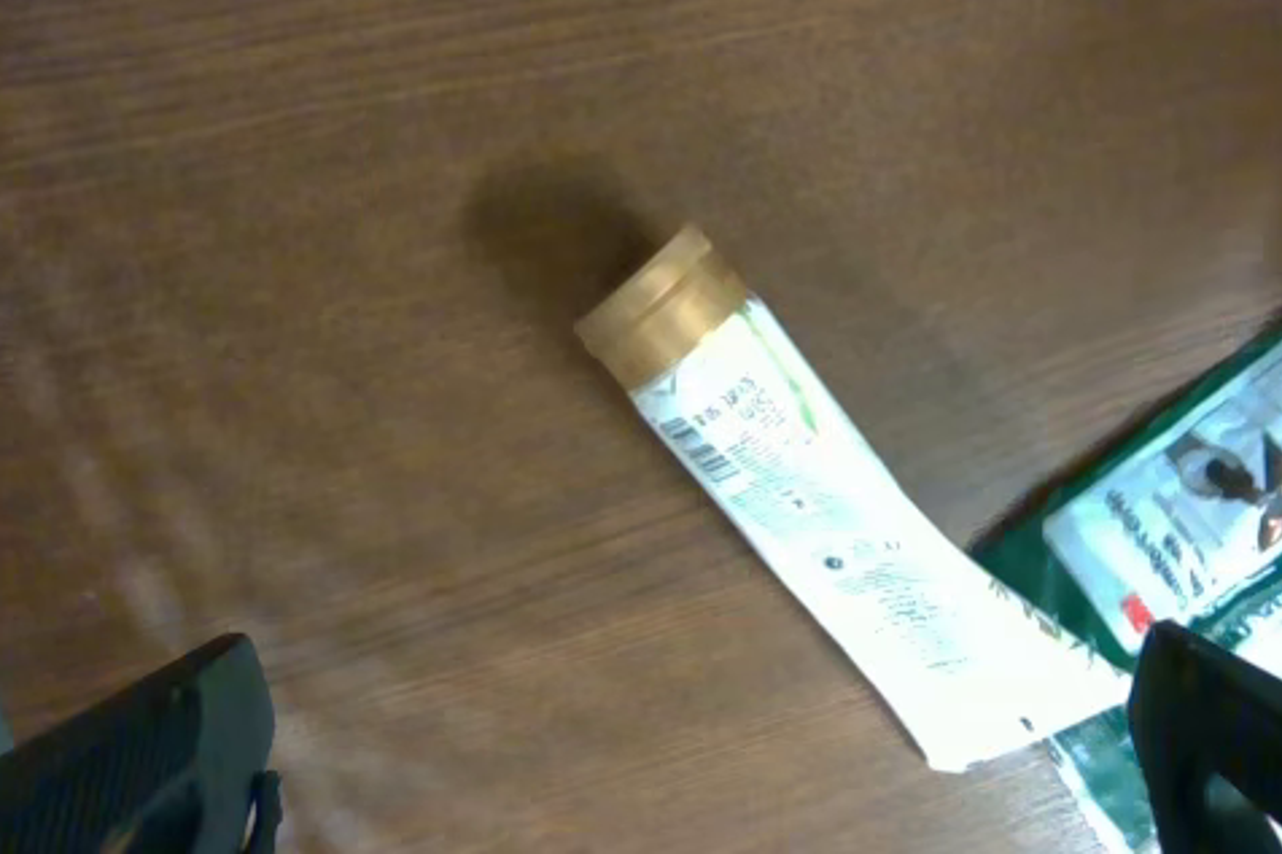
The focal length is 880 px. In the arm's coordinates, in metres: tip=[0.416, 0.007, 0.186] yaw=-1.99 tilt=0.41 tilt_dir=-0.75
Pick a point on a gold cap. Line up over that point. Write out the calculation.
Gold cap: at (682, 297)
Spot straight below the gripper: (620, 430)
Offset right in the image ≈ 0.015 m
Offset up in the image ≈ 0.043 m
Image right, in the arm's axes = (cos(yaw), sin(yaw)) = (cos(-1.99), sin(-1.99)) = (-0.407, -0.913)
Image up, in the arm's axes = (-sin(yaw), cos(yaw)) = (0.913, -0.407)
Move = offset right × image right + offset up × image up = 0.015 × (-0.407, -0.913) + 0.043 × (0.913, -0.407) = (0.033, -0.031) m
Goal = tip + move = (0.416, 0.007) + (0.033, -0.031) = (0.449, -0.024) m
Distance to move = √(0.033² + (-0.031)²) = 0.045 m
Lined up to begin with (within 0.02 m)? 0.045 ≥ 0.02, so no
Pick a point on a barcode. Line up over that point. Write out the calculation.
Barcode: at (712, 462)
Spot straight below the gripper: (620, 430)
Offset right in the image ≈ 0.025 m
Offset up in the image ≈ -0.004 m
Image right, in the arm's axes = (cos(yaw), sin(yaw)) = (cos(-1.99), sin(-1.99)) = (-0.407, -0.913)
Image up, in the arm's axes = (-sin(yaw), cos(yaw)) = (0.913, -0.407)
Move = offset right × image right + offset up × image up = 0.025 × (-0.407, -0.913) + (-0.004) × (0.913, -0.407) = (-0.014, -0.021) m
Goal = tip + move = (0.416, 0.007) + (-0.014, -0.021) = (0.402, -0.014) m
Distance to move = √((-0.014)² + (-0.021)²) = 0.025 m
Lined up to begin with (within 0.02 m)? 0.025 ≥ 0.02, so no
